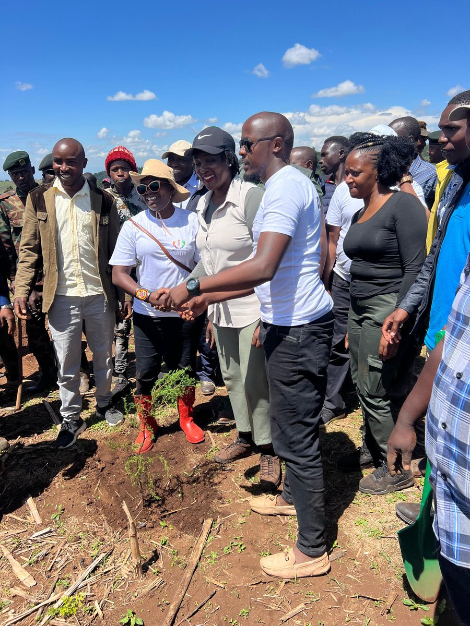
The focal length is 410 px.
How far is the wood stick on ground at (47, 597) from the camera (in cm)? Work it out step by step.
Opposite edges: (58, 575), (35, 621)
Real size ≈ 31.9 cm
Apparent size = √((58 - 35)² + (621 - 575)²) = 51 px
Distance = focal length · real size / apparent size = 410 · 31.9 / 51 = 256.5 cm
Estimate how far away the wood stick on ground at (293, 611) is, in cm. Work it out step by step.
Opposite edges: (280, 620), (309, 602)
Real size ≈ 19.1 cm
Apparent size = √((309 - 280)² + (620 - 602)²) = 34 px
Distance = focal length · real size / apparent size = 410 · 19.1 / 34 = 230.3 cm
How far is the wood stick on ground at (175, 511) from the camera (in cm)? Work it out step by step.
Opposite edges: (159, 517), (189, 507)
Real size ≈ 23.4 cm
Apparent size = √((189 - 159)² + (517 - 507)²) = 32 px
Distance = focal length · real size / apparent size = 410 · 23.4 / 32 = 299.8 cm
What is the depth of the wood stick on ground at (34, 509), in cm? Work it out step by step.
Opposite edges: (28, 497), (39, 525)
Real size ≈ 23.2 cm
Apparent size = √((39 - 28)² + (525 - 497)²) = 30 px
Distance = focal length · real size / apparent size = 410 · 23.2 / 30 = 317.1 cm
